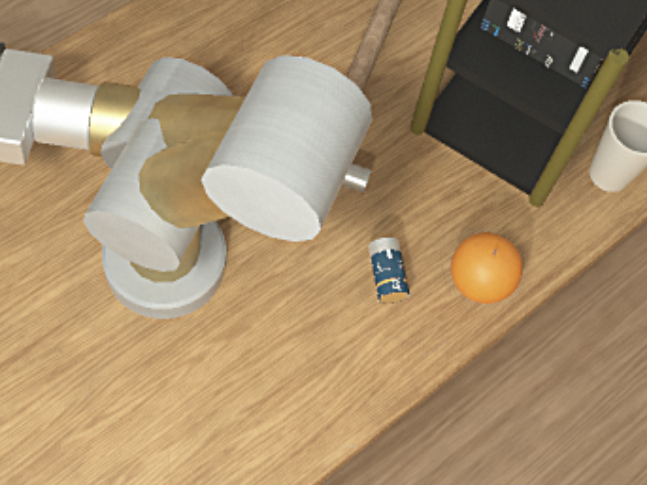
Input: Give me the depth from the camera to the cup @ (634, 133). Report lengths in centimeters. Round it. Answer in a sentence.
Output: In camera coordinates, the cup @ (634, 133) has a depth of 116 cm.
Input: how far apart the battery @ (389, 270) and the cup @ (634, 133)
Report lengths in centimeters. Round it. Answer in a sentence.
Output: The actual distance between the battery @ (389, 270) and the cup @ (634, 133) is close to 32 cm.
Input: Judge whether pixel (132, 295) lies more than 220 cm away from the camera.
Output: No
